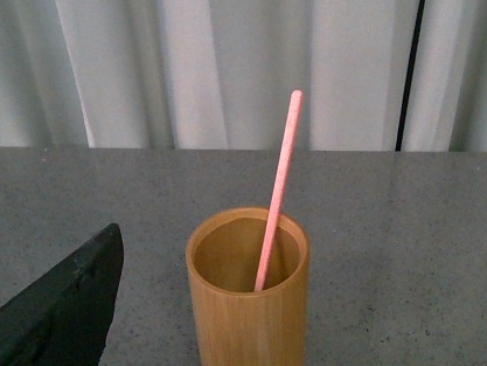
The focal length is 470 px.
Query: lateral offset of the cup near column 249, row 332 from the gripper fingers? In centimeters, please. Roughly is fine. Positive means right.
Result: -2
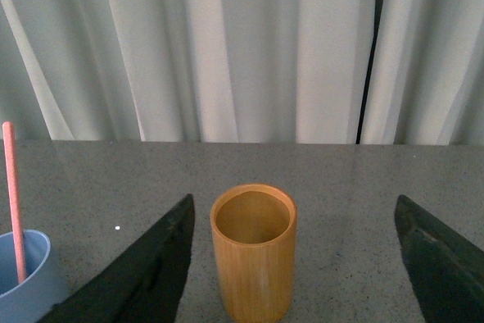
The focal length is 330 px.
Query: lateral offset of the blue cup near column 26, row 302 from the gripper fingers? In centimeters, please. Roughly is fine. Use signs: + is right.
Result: -21
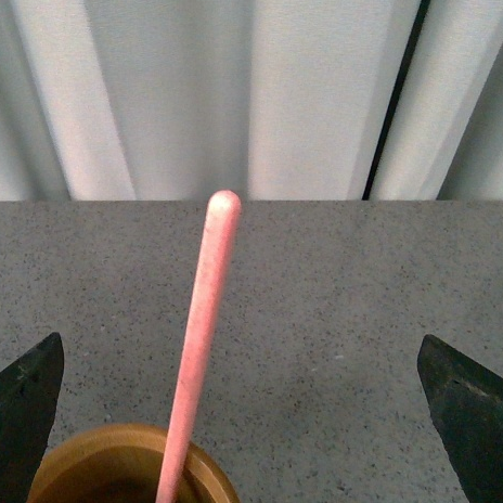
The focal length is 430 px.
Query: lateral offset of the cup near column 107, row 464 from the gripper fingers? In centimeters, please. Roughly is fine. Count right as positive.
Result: -4
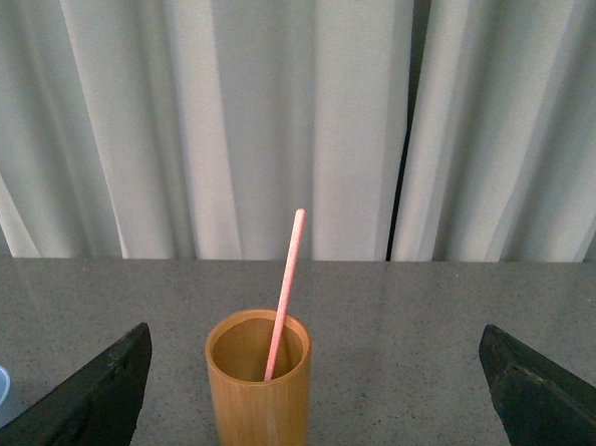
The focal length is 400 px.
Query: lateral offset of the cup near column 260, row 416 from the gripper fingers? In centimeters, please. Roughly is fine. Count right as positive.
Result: -2
